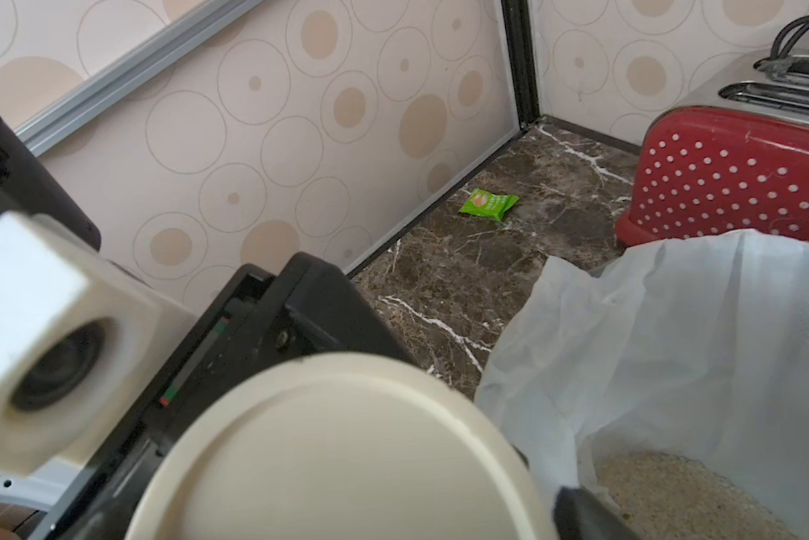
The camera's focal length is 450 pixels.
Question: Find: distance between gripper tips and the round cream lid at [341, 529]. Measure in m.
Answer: About 0.017m straight-line.

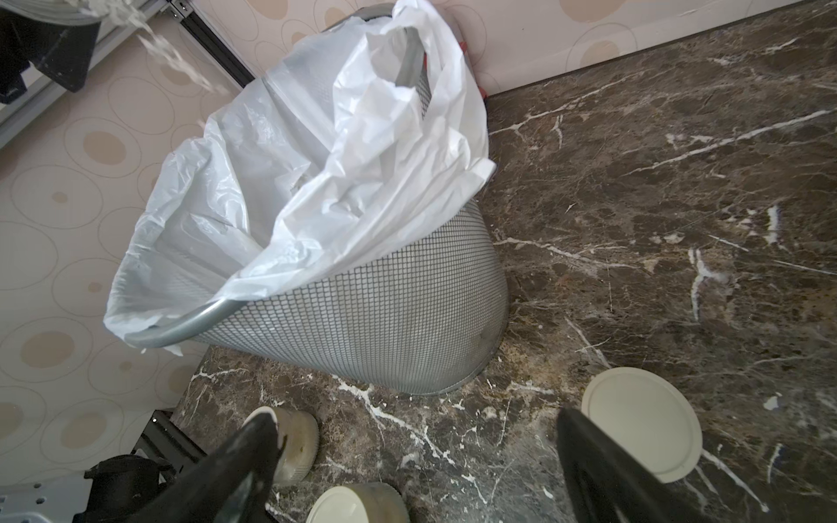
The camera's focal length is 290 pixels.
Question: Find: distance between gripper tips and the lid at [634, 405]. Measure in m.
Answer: About 0.243m straight-line.

